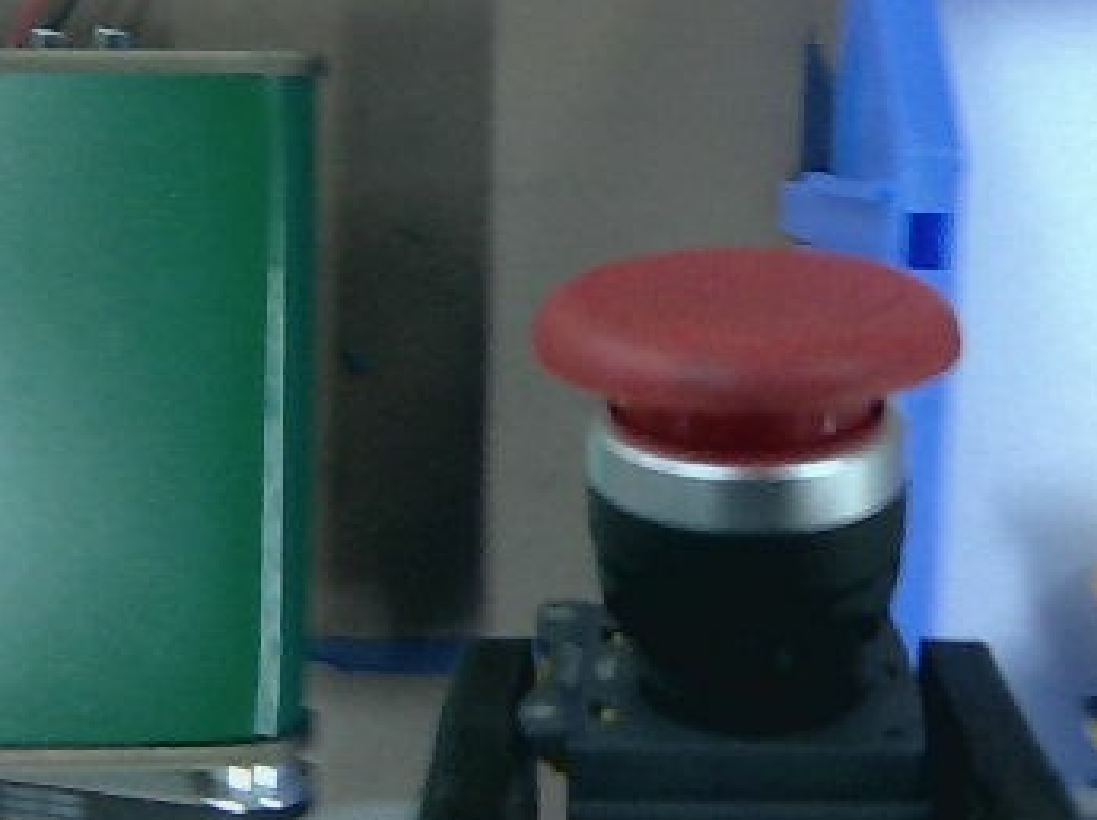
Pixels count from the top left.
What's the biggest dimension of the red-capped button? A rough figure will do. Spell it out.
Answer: four centimetres
